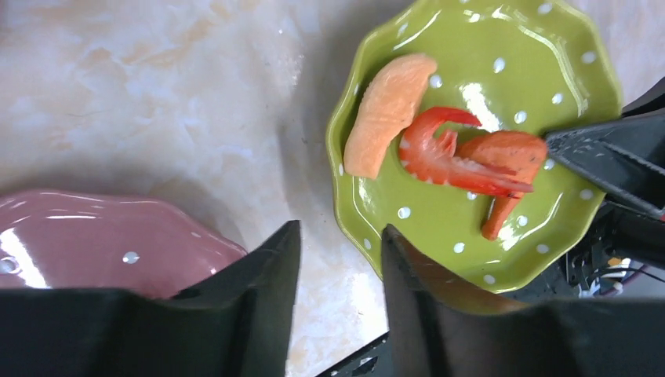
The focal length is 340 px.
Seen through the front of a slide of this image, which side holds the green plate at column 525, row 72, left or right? right
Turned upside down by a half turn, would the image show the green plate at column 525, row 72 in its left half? yes
